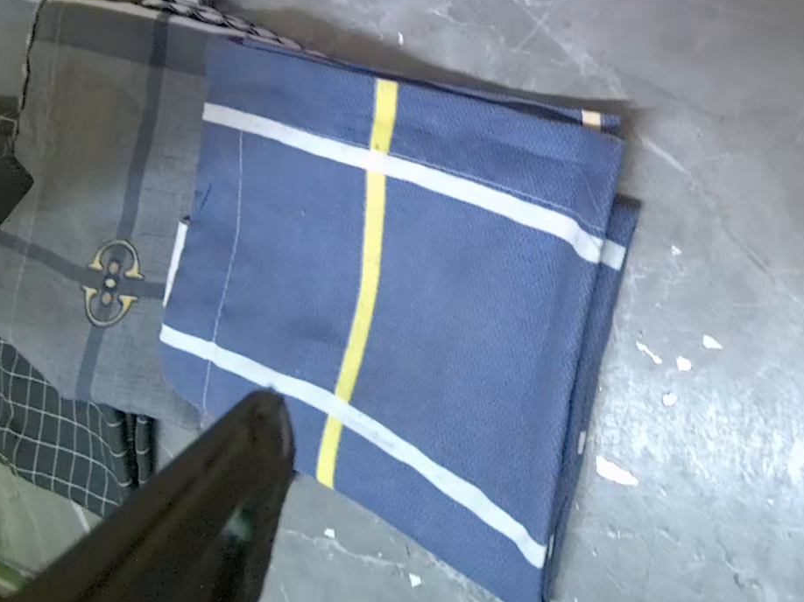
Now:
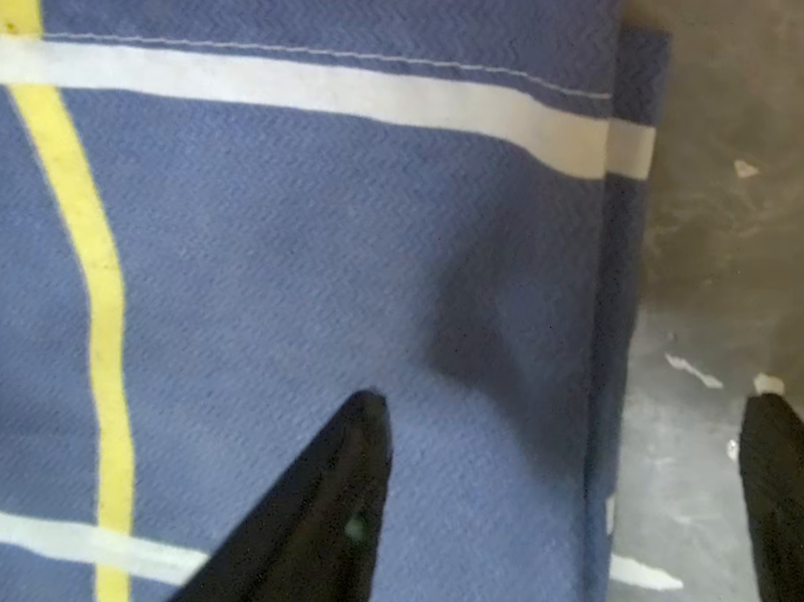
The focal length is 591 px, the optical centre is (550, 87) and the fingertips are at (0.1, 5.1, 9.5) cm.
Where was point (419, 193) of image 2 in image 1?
[523, 256]
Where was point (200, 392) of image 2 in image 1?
[407, 333]
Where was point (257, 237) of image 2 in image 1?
[447, 262]
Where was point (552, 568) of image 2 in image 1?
[549, 454]
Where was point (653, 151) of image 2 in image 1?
[623, 255]
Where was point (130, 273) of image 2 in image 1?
[384, 267]
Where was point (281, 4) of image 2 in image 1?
[486, 161]
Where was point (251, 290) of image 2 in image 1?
[440, 287]
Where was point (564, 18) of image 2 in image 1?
[593, 193]
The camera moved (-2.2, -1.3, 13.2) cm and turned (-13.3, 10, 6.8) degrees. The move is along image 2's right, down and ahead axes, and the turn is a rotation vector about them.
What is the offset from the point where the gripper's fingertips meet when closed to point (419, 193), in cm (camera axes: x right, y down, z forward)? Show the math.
In image 1: (523, 256)
Lens distortion: small, but non-square pixels can throw off triangulation
Estimated depth ≈ 10.2 cm
Right of the camera = (x − centre x) × depth ÷ focal length = (419 − 550) × 10.2 ÷ 591 = -2.3 cm
Down from the camera = (y − centre y) × depth ÷ focal length = (193 − 87) × 10.2 ÷ 591 = 1.8 cm
Offset = (right, down, depth) − fingertips = (-2.3, 1.8, 10.2) − (0.1, 5.1, 9.5) = (-2.4, -3.3, 0.7) cm
Would the fingertips close on that exact spot? no
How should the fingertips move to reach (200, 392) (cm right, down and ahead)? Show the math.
In image 1: (407, 333)
Lens distortion: small, but non-square pixels can throw off triangulation
Estimated depth ≈ 12.0 cm
Right of the camera ≈ -7.2 cm
Down from the camera ≈ 5.8 cm
Offset = (right, down, depth) − fingertips = (-7.2, 5.8, 12.0) − (0.1, 5.1, 9.5) = (-7.3, 0.7, 2.5) cm
Would the fingertips close on that exact spot? no
